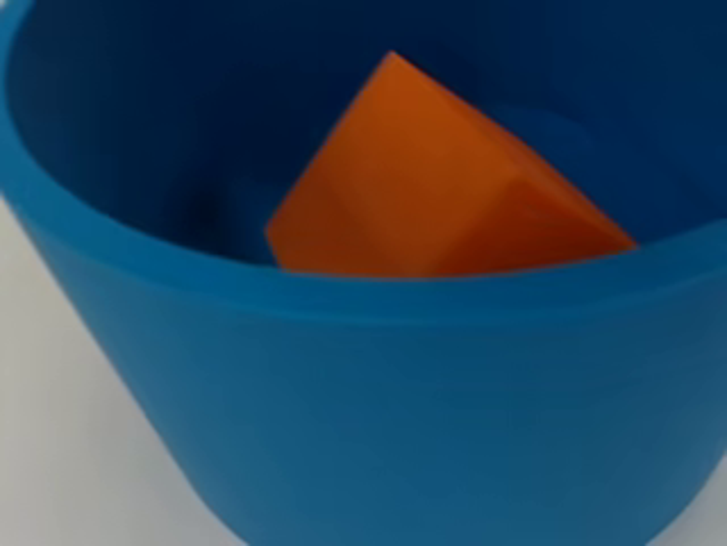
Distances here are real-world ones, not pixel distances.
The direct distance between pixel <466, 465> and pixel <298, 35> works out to 0.139 m.
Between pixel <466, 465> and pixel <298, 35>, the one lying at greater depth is pixel <298, 35>.
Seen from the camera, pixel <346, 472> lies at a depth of 0.106 m.
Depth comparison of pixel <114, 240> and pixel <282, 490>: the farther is pixel <282, 490>.
